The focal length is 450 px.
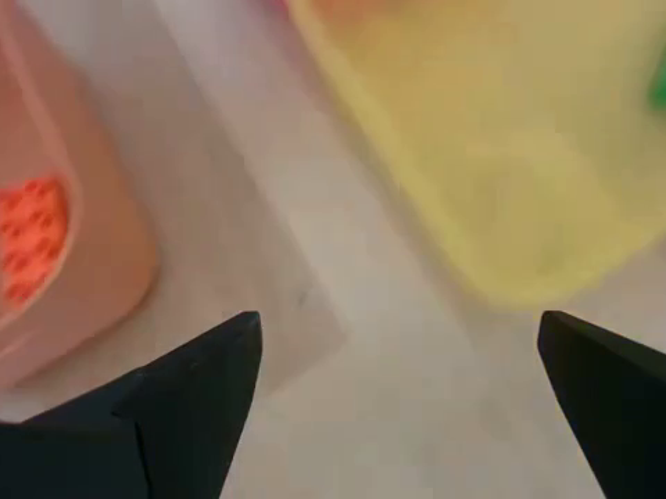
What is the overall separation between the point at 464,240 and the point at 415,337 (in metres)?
0.05

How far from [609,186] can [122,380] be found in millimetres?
216

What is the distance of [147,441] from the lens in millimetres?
61

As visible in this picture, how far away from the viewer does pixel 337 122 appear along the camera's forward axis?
9.28 inches

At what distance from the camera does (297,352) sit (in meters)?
0.21

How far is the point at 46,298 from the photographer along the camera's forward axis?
15.1 centimetres

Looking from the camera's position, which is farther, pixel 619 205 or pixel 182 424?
pixel 619 205

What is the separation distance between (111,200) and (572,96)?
0.22 m

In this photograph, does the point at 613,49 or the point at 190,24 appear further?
the point at 190,24

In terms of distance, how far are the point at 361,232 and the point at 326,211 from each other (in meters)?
0.02

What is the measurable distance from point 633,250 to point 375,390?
0.13 m

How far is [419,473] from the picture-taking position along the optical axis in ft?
0.62

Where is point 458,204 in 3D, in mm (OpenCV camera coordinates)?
(61, -22, 214)

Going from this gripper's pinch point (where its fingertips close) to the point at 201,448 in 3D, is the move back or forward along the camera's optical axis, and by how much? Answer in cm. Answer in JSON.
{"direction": "back", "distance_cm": 3.2}

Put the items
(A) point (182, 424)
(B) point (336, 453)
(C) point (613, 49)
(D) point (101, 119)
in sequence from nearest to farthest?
(A) point (182, 424)
(B) point (336, 453)
(C) point (613, 49)
(D) point (101, 119)

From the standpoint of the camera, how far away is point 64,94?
213 millimetres

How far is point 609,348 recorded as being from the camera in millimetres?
79

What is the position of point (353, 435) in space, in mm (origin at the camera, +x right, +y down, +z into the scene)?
(9, 82, 197)

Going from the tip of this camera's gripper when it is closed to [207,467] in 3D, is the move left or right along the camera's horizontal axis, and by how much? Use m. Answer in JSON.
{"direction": "left", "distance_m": 0.038}

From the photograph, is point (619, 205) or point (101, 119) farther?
point (101, 119)

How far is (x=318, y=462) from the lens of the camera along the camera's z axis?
0.20 m

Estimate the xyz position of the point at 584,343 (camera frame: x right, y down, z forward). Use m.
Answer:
(0.049, 0.018, 0.085)

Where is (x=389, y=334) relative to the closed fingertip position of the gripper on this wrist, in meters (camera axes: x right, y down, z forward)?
(0.010, 0.020, 0.097)

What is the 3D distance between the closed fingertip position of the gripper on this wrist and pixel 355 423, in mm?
107

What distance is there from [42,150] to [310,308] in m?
0.18

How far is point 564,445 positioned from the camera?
181 mm

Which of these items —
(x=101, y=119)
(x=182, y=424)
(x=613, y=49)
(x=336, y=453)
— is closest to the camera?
(x=182, y=424)
